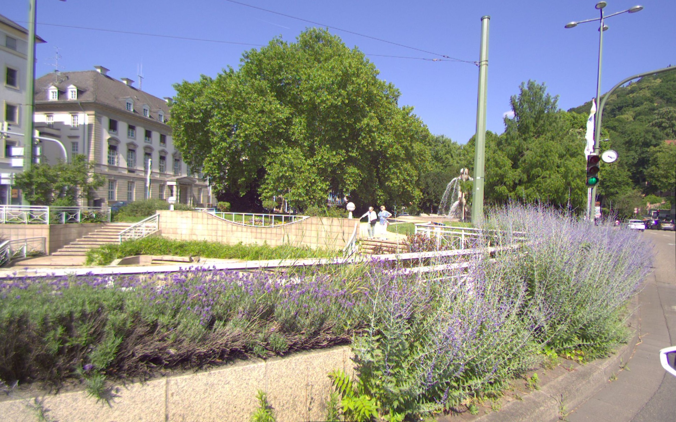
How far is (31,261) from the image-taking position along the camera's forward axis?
15.7 metres

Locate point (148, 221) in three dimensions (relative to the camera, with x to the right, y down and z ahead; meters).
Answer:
(-12.77, 0.49, 22.98)

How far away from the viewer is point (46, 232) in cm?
1758

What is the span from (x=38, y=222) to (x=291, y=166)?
665 inches

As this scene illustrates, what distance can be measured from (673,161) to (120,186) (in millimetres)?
89050

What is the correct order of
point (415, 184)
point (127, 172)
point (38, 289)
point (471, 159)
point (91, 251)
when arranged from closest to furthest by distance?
1. point (471, 159)
2. point (38, 289)
3. point (91, 251)
4. point (127, 172)
5. point (415, 184)

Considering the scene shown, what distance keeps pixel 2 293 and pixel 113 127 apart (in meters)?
43.5

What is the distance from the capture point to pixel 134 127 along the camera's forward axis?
53.1 meters

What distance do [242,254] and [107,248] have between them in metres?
6.11

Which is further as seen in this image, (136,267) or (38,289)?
(136,267)

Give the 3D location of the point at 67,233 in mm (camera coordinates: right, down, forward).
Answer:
(-14731, 1045, 18672)

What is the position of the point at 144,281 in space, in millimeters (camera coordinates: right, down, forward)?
(-9909, 3334, 17551)

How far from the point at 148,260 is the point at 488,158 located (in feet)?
112

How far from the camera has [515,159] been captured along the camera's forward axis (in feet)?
131

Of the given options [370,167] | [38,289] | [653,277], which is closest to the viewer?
[653,277]

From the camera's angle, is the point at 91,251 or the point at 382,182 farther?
the point at 382,182

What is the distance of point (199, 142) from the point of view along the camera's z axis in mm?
35402

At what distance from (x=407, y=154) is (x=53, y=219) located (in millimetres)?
29839

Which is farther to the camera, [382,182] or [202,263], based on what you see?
[382,182]

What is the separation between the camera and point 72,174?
61.5 feet

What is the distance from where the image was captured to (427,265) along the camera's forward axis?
18.9 feet

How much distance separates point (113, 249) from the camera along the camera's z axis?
654 inches

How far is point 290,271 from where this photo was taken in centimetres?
1323
